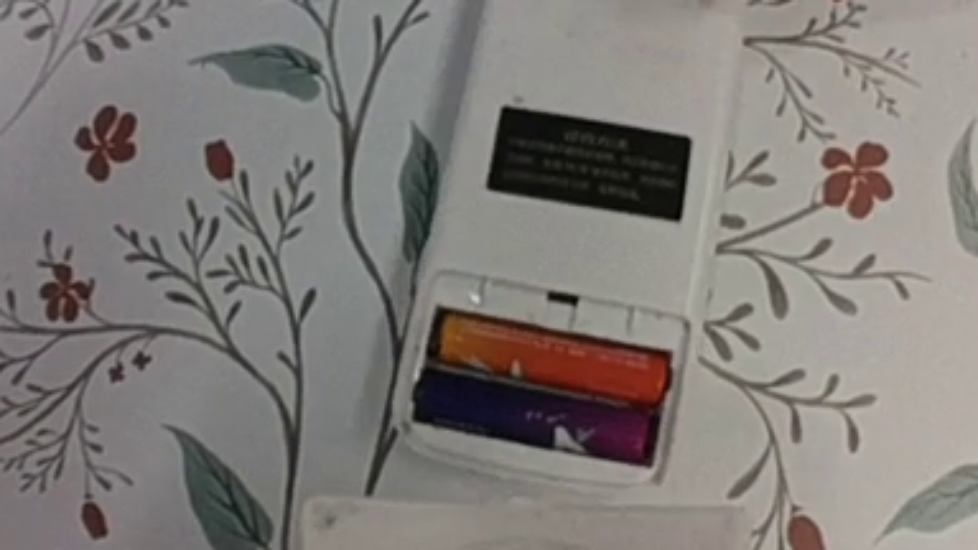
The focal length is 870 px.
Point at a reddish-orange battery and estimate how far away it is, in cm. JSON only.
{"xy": [531, 355], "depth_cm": 15.8}
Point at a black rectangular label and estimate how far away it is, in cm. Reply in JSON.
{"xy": [587, 164], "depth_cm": 16.3}
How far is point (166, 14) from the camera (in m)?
0.191
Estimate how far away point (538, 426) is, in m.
0.156
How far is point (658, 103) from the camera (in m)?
0.167
